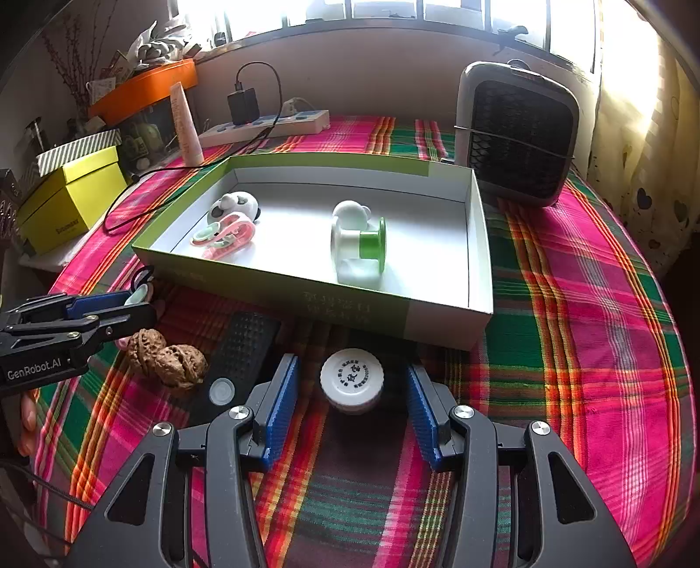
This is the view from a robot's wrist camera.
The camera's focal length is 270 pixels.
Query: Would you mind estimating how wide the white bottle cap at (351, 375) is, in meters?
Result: Maybe 0.026m.
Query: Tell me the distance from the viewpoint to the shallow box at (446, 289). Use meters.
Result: Roughly 0.155m from the viewpoint.
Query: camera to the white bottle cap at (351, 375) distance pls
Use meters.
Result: The camera is 0.108m from the white bottle cap at (351, 375).
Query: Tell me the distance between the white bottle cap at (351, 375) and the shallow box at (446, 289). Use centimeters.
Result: Roughly 8.3cm in a straight line.
